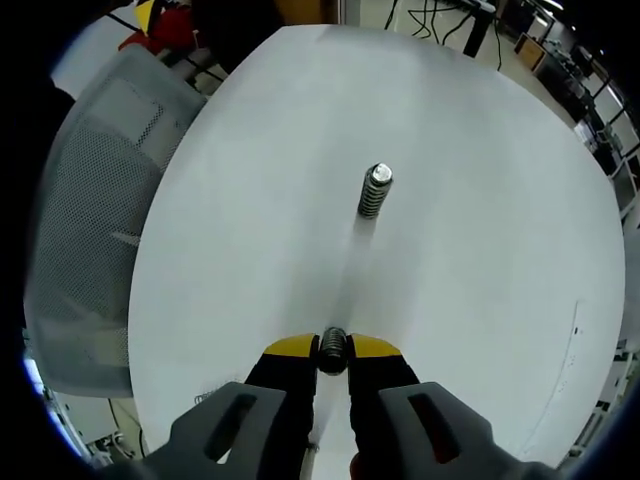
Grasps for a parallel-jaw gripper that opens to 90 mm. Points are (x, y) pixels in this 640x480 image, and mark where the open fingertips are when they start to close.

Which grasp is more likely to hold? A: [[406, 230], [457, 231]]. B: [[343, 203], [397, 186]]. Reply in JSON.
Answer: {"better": "B", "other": "misses"}

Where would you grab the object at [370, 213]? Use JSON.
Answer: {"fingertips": [[345, 187], [399, 207]]}

